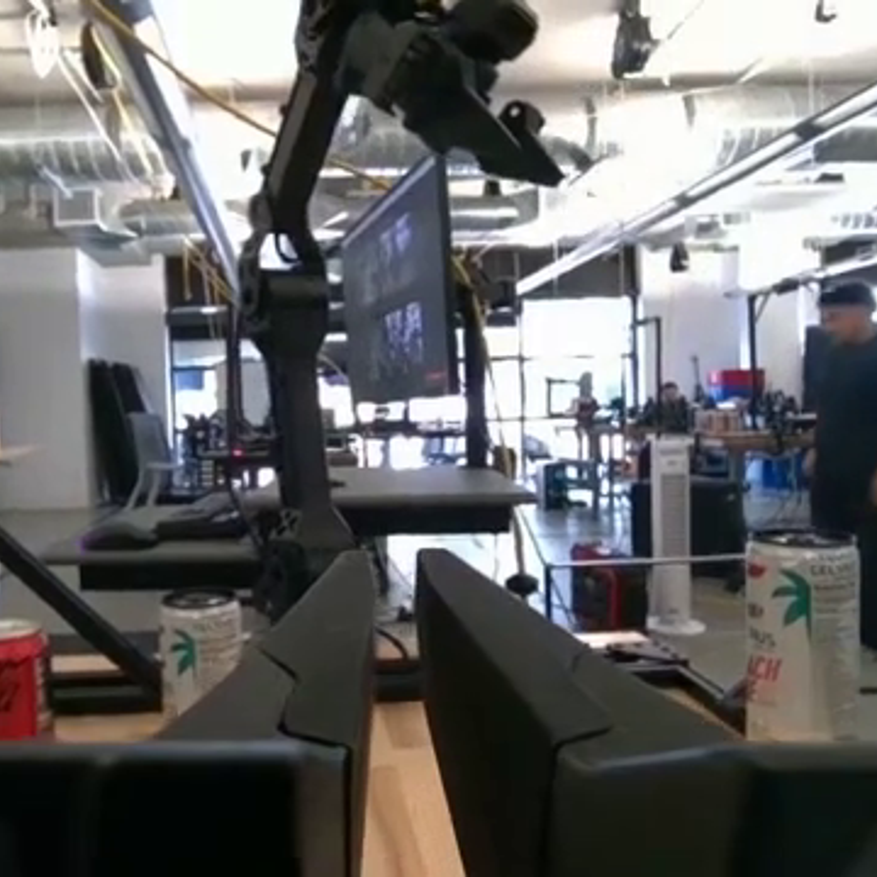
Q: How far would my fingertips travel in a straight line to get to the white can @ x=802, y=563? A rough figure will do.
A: 42 cm
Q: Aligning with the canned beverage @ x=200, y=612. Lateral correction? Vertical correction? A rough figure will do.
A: 10 cm to the left and 24 cm down
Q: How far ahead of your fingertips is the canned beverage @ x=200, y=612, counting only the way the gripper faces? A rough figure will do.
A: 37 cm
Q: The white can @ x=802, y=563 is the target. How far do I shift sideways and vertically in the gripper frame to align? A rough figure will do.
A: 26 cm to the right and 16 cm down
